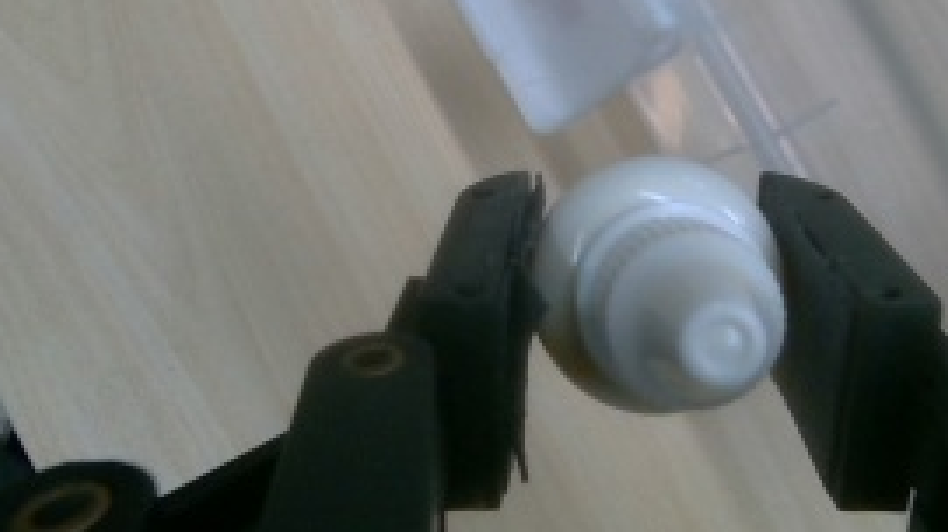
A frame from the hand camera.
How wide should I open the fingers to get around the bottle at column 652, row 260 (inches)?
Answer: The bottle at column 652, row 260: about 1.1 in.
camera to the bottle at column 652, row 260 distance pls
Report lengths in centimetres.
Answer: I'd say 7.9 cm.
